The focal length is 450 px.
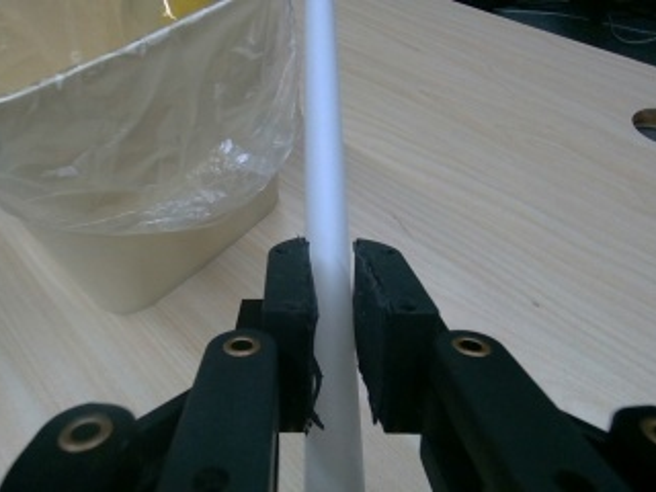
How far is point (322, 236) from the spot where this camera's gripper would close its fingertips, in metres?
0.009

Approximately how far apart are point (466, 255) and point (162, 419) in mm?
243

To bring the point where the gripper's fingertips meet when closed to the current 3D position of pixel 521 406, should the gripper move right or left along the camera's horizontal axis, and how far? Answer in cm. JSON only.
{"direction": "right", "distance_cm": 2.5}

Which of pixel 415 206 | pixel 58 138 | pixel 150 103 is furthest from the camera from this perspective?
pixel 415 206

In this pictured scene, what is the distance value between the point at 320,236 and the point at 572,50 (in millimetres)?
437

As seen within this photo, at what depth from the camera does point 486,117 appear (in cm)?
36.9

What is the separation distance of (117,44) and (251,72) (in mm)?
158

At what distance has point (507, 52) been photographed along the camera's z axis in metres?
0.432

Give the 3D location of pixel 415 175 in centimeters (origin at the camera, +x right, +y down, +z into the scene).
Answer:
(6.2, -5.1, 32.5)

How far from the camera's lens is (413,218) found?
0.299m

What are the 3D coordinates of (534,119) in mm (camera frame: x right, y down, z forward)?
(164, -101, 368)

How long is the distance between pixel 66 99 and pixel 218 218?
0.260 feet

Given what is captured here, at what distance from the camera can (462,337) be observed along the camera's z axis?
76 mm

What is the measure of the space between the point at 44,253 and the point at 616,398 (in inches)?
13.15

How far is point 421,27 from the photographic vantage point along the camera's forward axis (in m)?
0.462

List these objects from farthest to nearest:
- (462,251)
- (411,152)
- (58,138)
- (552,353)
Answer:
(411,152) → (462,251) → (552,353) → (58,138)

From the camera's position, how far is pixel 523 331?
0.249 m

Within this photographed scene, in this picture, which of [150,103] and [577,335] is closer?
[150,103]

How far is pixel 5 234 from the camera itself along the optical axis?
28.1 centimetres

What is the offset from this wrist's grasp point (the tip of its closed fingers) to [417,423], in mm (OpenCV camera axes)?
(16, 26, -31)

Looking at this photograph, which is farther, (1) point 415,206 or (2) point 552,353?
(1) point 415,206

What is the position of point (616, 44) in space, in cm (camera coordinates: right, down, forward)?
(102.7, -72.4, 167.0)

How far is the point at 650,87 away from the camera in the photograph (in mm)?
399

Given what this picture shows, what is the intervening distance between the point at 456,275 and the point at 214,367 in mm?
226

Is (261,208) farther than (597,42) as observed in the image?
No

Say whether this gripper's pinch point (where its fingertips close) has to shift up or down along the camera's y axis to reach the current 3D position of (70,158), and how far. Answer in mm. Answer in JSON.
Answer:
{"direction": "up", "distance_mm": 38}

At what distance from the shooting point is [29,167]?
14.8 centimetres
